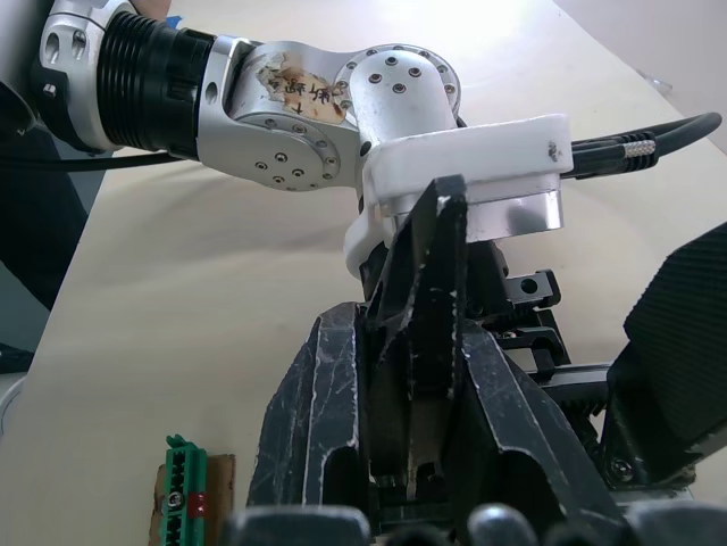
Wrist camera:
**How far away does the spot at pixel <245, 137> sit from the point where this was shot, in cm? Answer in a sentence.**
From the viewpoint of this photo, the spot at pixel <245, 137> is 18.7 cm away.

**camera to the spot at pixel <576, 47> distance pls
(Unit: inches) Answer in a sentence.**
In this image, the depth of the spot at pixel <576, 47> is roughly 14.1 in.

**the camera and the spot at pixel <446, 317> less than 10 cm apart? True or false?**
true

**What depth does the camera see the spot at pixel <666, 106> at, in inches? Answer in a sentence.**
From the lens, the spot at pixel <666, 106> is about 11.8 in away.

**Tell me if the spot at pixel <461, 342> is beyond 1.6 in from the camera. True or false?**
true

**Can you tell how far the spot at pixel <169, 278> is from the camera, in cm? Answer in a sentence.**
The distance between the lens and the spot at pixel <169, 278> is 22.8 cm.

